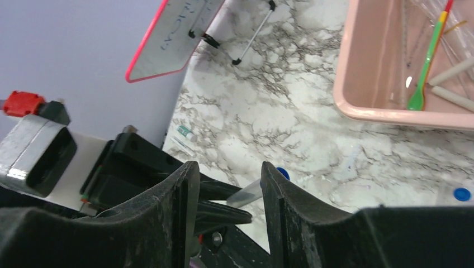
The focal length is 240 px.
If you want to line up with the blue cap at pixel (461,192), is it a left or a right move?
Right!

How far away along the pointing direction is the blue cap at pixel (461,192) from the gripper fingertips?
Still 2.0 in.

